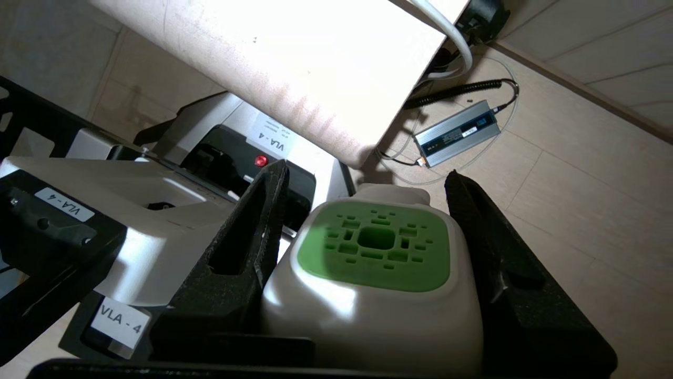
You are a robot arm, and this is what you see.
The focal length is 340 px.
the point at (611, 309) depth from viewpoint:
0.949 metres
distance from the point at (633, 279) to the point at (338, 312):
1.211 metres
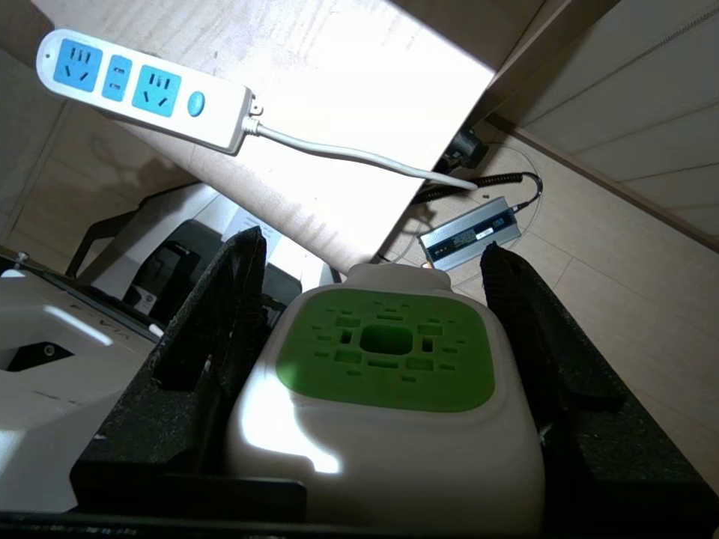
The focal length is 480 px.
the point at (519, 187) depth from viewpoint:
1.123 metres
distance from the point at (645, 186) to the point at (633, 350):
0.383 metres
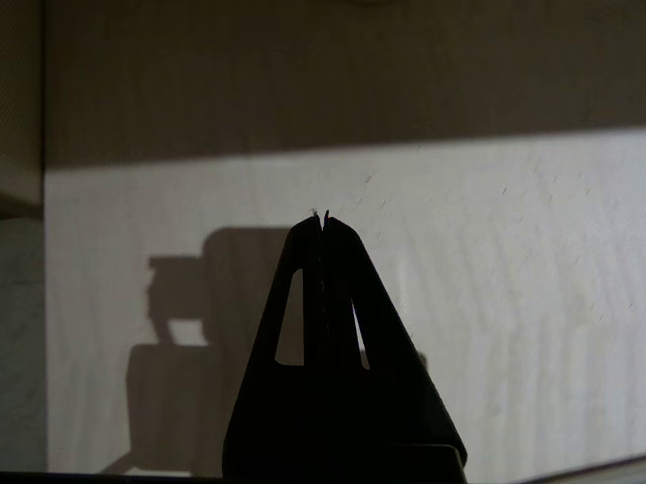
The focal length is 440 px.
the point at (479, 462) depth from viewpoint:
0.166 metres
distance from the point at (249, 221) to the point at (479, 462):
0.126 metres
